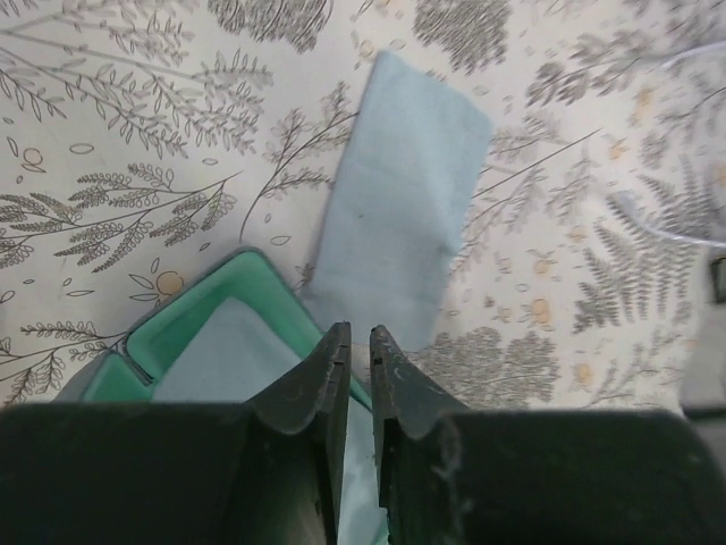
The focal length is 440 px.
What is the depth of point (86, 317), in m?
0.177
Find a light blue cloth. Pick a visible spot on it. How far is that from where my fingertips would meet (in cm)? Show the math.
Where the fingertips would meet: pixel (358, 334), depth ~ 14.9 cm
Light blue cloth: pixel (412, 161), depth ~ 22.2 cm
Ahead = object depth - fingertip depth = 22.2 - 14.9 = 7.3 cm
Right of the fingertips ~ 2.6 cm
Down from the fingertips ~ -7.7 cm
Total distance = sqrt(ahead**2 + right**2 + down**2) = sqrt(7.3**2 + 2.6**2 + (-7.7)**2) = 10.9 cm
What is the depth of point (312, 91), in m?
0.200
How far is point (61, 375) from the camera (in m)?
0.176
